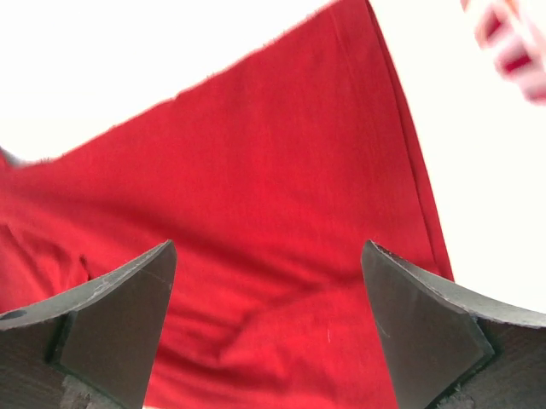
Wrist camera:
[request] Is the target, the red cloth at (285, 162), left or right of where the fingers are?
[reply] right
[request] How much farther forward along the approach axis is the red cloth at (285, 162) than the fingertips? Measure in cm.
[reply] ~11.8 cm
